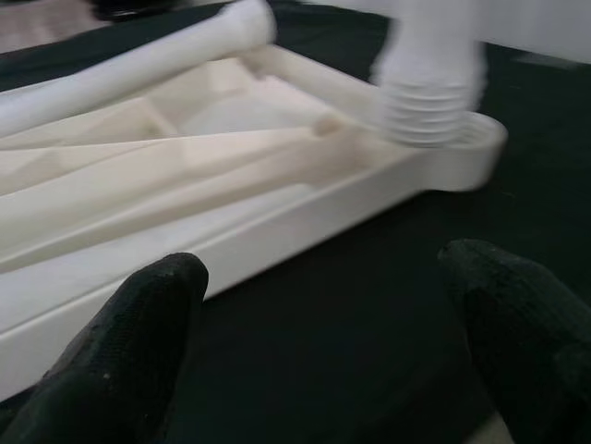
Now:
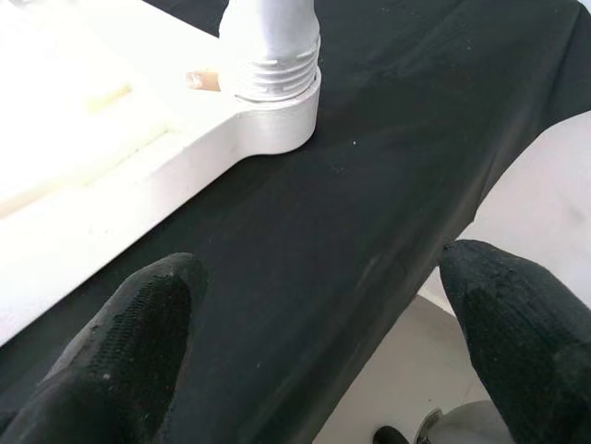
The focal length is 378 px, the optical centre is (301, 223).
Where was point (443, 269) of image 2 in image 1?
on the gripper
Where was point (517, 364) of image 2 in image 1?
on the gripper
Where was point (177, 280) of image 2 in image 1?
on the gripper
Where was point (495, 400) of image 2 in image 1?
on the gripper
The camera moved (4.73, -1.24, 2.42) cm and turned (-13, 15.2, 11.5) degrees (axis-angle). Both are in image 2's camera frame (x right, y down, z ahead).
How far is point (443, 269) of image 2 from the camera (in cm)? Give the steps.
Match in image 1: it moves with the camera, so can't triangulate
Depth by eye ≈ 9.9 cm
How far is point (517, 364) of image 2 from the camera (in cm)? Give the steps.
Match in image 1: it moves with the camera, so can't triangulate
Depth by eye ≈ 6.8 cm
